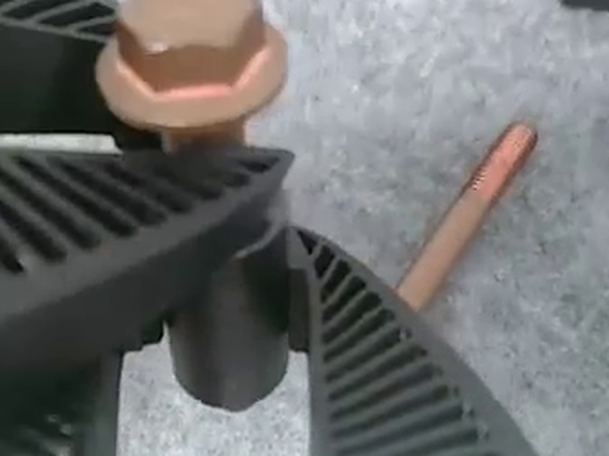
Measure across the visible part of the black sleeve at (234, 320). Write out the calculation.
Actual size ≈ 1.8 cm
Edge pixels: (173, 320), (290, 320)
Size in pixels = 290 - 173 = 117 px
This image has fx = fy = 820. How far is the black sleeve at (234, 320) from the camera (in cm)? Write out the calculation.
Depth = focal length * actual size / size in pixels = 820 * 1.8 / 117 = 12.6 cm
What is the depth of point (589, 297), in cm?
21.4
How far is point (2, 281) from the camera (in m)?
0.067
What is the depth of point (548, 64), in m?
0.244
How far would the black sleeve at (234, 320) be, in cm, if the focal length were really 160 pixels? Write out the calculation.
Depth = focal length * actual size / size in pixels = 160 * 1.8 / 117 = 2.5 cm
